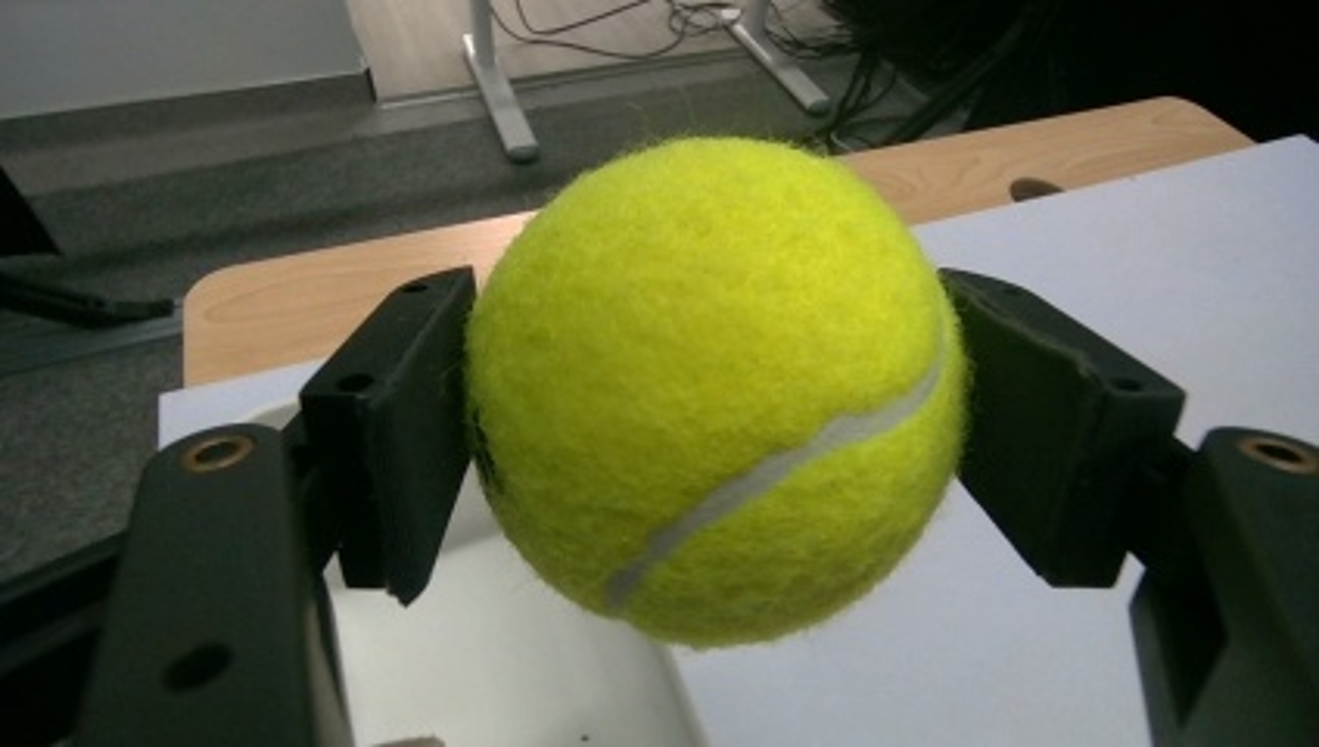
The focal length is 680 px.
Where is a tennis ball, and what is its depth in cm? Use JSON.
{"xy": [717, 362], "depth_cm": 5.8}
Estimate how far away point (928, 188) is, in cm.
48.5
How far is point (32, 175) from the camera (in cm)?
134.4
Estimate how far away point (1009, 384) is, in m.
0.09
